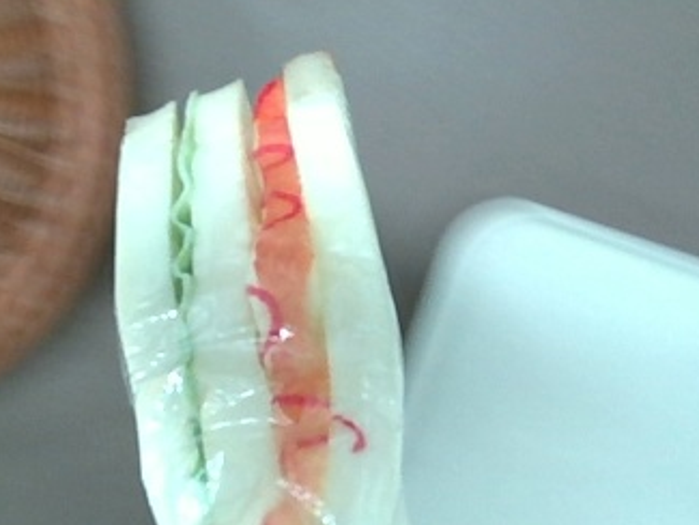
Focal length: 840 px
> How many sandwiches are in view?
There is one sandwich in view.
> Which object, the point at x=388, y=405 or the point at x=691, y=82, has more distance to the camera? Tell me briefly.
The point at x=691, y=82.
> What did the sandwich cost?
Can't tell from the photo.
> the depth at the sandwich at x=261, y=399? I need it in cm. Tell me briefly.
Maybe 13.1 cm.
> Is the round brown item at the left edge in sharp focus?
No, it's blurry.
